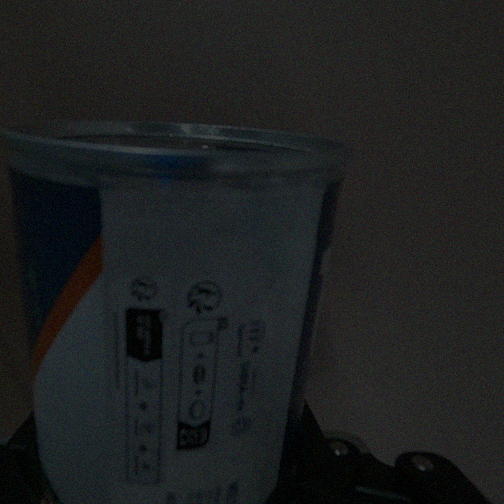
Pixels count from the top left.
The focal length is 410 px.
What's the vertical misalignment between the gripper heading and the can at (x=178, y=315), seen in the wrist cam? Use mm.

Up: 56 mm

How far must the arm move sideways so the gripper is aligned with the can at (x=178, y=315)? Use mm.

Right: 5 mm

